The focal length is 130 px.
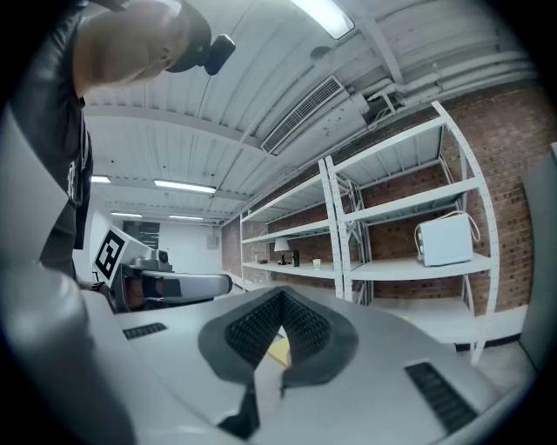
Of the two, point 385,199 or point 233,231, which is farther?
point 233,231

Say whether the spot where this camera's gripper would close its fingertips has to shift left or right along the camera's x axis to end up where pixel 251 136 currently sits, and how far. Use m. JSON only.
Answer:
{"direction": "left", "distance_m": 0.473}

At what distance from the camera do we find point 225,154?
2123 mm

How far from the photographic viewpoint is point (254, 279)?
3434mm

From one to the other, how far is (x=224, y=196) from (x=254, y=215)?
70.10 inches

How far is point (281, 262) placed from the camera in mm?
1815

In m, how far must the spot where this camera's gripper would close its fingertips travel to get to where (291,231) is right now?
1.296

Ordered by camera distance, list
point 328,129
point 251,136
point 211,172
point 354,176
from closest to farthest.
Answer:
point 354,176
point 328,129
point 251,136
point 211,172

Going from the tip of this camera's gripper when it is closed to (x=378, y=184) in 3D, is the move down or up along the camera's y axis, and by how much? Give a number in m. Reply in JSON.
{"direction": "up", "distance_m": 0.504}

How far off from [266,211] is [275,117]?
1426 mm

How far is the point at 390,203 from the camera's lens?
679 mm

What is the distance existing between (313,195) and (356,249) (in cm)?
85.4

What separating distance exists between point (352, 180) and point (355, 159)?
0.418 m

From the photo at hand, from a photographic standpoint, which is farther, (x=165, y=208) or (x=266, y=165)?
(x=165, y=208)

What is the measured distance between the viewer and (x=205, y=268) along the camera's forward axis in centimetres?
585.7

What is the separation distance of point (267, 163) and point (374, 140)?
1.929 m

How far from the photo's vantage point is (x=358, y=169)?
1.041 meters

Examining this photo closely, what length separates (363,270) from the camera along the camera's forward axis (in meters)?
0.844

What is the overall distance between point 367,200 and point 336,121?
99.7 centimetres

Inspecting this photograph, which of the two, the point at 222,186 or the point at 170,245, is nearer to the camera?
the point at 222,186

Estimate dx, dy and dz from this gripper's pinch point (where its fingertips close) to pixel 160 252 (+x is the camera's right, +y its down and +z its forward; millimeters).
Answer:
(-179, -9, 50)

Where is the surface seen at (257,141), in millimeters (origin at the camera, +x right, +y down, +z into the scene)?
(-388, -1315, 1862)

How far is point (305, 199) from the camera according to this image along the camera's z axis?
1746 millimetres

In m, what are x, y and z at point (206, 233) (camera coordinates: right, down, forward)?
(-3.829, 0.478, 6.174)

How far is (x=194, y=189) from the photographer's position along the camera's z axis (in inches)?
92.77

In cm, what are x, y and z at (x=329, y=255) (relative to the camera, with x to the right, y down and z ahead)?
(66.5, 43.4, 174.7)

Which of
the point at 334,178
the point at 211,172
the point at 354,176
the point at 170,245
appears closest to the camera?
the point at 334,178
